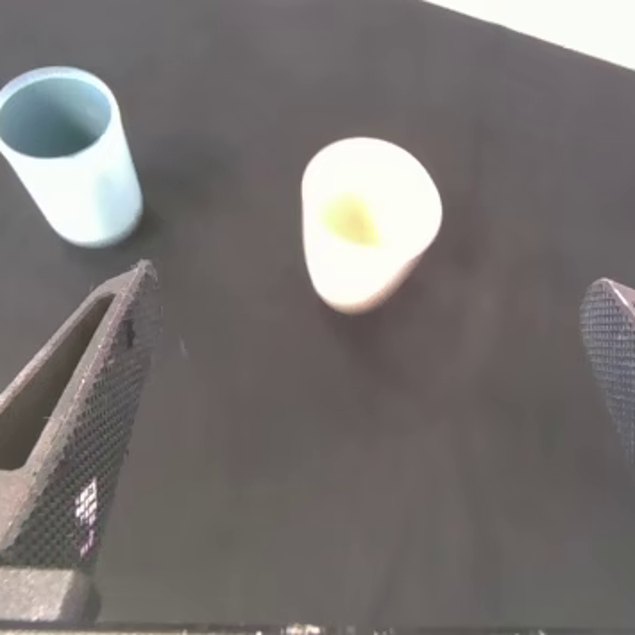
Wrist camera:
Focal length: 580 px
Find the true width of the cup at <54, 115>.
70 millimetres
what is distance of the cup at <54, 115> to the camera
367 millimetres
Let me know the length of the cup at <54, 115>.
116 millimetres
